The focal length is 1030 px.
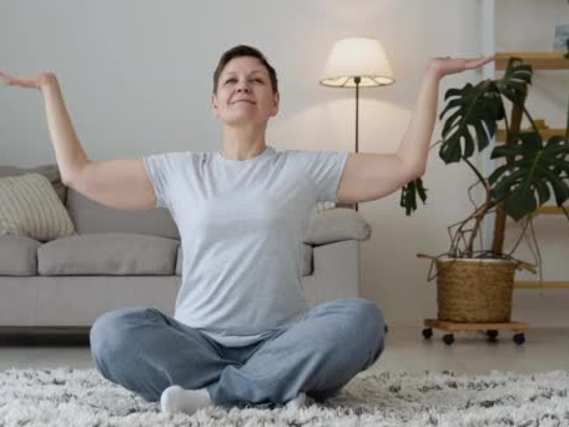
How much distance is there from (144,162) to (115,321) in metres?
0.37

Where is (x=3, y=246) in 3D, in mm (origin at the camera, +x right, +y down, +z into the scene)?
(-1117, 131, 4060)

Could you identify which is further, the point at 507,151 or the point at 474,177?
the point at 474,177

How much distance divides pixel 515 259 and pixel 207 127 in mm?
1700

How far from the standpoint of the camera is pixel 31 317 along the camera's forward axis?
13.3 feet

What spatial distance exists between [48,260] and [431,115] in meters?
2.33

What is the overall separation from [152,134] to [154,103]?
16 centimetres

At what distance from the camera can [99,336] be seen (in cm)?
219

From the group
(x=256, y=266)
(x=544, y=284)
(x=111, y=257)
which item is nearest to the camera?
(x=256, y=266)

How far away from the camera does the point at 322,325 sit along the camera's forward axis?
2.11m

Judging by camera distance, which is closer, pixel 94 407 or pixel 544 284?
pixel 94 407

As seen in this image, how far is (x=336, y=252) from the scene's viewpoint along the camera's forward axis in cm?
411

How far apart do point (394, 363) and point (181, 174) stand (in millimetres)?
1532

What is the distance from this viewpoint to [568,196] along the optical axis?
4.17 meters

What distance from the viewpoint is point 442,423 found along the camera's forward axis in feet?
6.69

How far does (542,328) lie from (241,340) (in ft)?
11.1

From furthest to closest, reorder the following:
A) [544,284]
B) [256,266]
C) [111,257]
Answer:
[544,284]
[111,257]
[256,266]

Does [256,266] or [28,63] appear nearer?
[256,266]

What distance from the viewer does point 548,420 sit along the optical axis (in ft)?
6.86

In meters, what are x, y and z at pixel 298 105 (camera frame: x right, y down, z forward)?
(0.08, -0.57, 5.41)

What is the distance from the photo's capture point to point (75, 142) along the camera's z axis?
7.40 feet

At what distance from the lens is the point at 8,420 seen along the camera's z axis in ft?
6.67

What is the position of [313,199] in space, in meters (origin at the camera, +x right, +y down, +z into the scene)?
(0.06, -0.03, 2.26)
